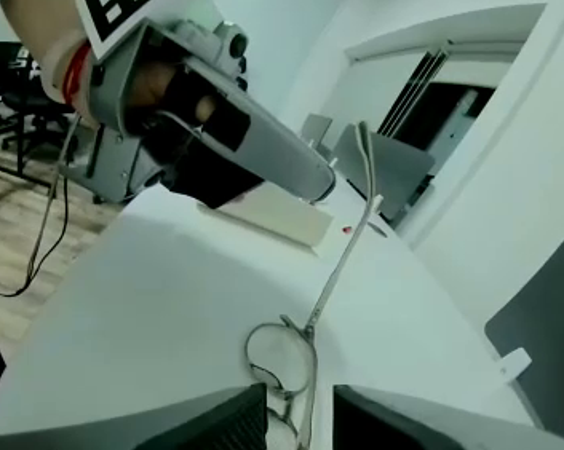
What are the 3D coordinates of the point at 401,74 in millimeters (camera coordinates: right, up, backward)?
(798, 1067, -1467)

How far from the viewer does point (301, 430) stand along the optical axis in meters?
0.12

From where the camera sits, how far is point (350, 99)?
204.6cm

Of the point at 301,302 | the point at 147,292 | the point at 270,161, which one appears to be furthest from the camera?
the point at 301,302

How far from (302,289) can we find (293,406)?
12.6cm

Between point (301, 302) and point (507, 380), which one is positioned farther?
point (507, 380)

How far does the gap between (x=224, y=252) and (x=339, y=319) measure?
5.32 inches

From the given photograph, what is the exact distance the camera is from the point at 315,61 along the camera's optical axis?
2.37m

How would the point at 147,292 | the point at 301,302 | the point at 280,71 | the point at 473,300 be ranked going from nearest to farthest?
the point at 147,292, the point at 301,302, the point at 473,300, the point at 280,71

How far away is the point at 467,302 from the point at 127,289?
2.279ft

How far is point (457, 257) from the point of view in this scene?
0.57 metres

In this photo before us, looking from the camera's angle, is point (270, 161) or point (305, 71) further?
point (305, 71)

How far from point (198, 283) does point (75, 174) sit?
0.12 m

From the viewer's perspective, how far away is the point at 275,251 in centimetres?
28.5

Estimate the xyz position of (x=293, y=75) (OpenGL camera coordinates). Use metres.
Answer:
(0.104, 1.592, -2.432)

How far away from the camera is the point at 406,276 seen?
1.430ft

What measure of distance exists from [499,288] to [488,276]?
1.69 inches

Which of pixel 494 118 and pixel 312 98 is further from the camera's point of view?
pixel 312 98

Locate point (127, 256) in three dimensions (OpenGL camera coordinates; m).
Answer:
(-0.123, -0.021, -0.174)

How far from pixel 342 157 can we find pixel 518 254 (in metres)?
0.96

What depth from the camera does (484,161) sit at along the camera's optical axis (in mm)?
587

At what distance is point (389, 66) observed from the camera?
1.65 m

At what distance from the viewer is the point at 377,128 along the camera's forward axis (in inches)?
59.57
